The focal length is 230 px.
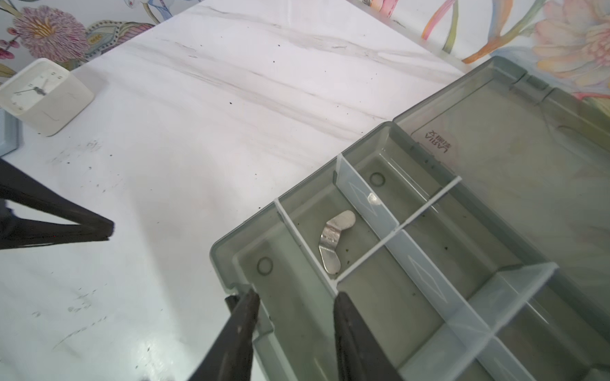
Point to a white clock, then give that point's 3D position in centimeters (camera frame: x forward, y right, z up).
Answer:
[42, 96], at (28.8, -36.0, 12.1)

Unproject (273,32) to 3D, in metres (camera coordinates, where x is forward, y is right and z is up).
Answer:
(0.353, -0.052, 0.239)

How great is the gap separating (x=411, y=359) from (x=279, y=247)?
132 mm

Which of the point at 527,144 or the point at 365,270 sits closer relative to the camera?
the point at 365,270

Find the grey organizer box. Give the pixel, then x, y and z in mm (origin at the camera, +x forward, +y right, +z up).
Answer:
[221, 254], at (192, -70, -48)

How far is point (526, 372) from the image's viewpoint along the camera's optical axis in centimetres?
14.2

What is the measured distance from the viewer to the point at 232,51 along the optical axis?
34.2 cm

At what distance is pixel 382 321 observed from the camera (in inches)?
7.98

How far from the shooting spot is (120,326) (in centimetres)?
21.3

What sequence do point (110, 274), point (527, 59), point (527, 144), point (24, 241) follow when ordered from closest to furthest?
point (24, 241)
point (110, 274)
point (527, 144)
point (527, 59)

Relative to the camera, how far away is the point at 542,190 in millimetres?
238

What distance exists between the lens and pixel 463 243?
22.1cm

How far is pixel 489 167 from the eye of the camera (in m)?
0.249

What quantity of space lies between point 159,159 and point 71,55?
0.326m

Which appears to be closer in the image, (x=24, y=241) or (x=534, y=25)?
(x=24, y=241)

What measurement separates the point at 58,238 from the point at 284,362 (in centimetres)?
18.9

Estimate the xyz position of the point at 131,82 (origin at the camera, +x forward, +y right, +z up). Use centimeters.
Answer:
(33.1, -26.7, 15.5)

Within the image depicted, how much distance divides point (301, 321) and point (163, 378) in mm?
122

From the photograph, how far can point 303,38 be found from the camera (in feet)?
1.124
